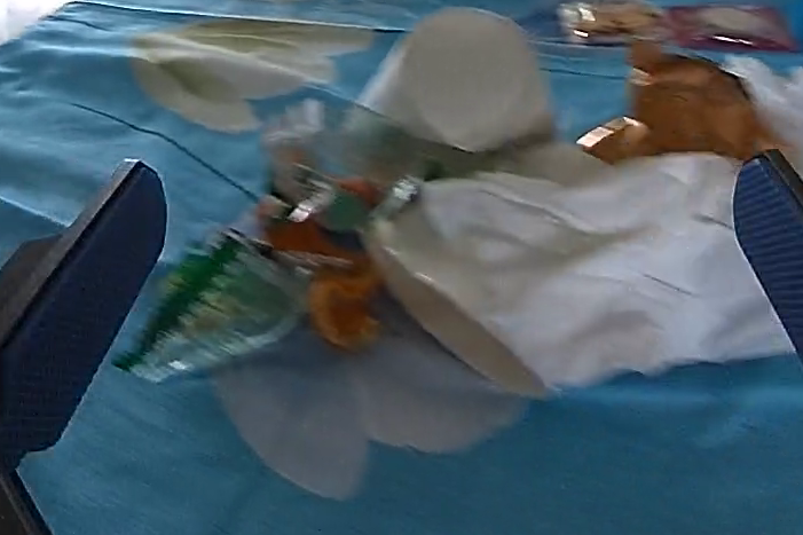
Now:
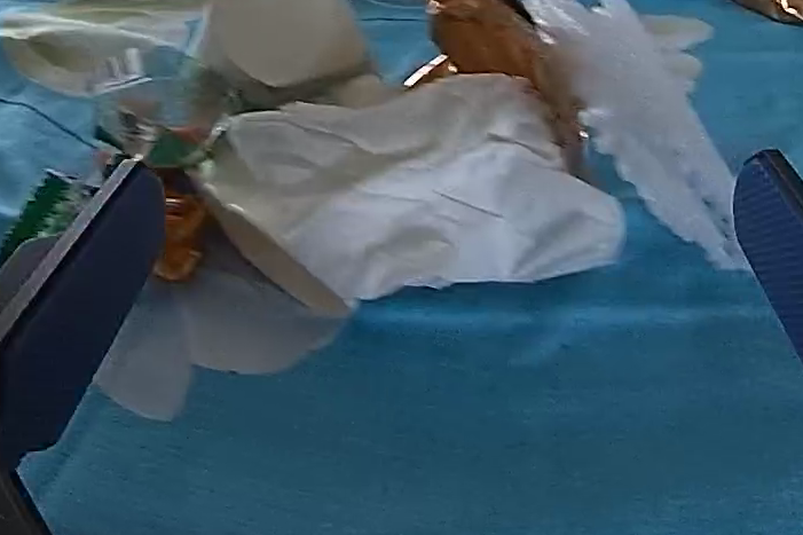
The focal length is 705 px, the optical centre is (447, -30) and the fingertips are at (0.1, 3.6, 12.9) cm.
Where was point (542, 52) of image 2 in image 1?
[762, 134]
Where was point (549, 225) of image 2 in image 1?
[745, 305]
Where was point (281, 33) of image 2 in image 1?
[475, 95]
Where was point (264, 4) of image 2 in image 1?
[458, 63]
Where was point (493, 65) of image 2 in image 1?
[698, 142]
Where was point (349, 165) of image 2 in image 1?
[558, 243]
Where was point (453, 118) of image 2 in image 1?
[668, 199]
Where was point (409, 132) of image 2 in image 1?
[622, 211]
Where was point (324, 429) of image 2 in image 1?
[513, 510]
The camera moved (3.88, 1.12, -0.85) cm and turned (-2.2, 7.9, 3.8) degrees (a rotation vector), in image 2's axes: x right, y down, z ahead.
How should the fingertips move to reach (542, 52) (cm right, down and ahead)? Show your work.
Same point in image 1: (762, 134)
Lens distortion: too large to triangulate
Depth by eye: about 21.2 cm
Right of the camera = (x - centre x) * depth / focal length = (542 - 447) * 21.2 / 705 = 2.9 cm
Down from the camera = (y - centre y) * depth / focal length = (52 - (-30)) * 21.2 / 705 = 2.5 cm
Offset = (right, down, depth) - fingertips = (2.9, 2.5, 21.2) - (0.1, 3.6, 12.9) = (2.8, -1.1, 8.3) cm
Would closing now pinch that exact spot? no
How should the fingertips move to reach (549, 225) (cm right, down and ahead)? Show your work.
Same point in image 1: (745, 305)
Lens distortion: too large to triangulate
Depth by eye: about 18.6 cm
Right of the camera: about 2.8 cm
Down from the camera: about 7.1 cm
Offset = (right, down, depth) - fingertips = (2.8, 7.1, 18.6) - (0.1, 3.6, 12.9) = (2.7, 3.5, 5.7) cm
Would closing now pinch that exact spot? no
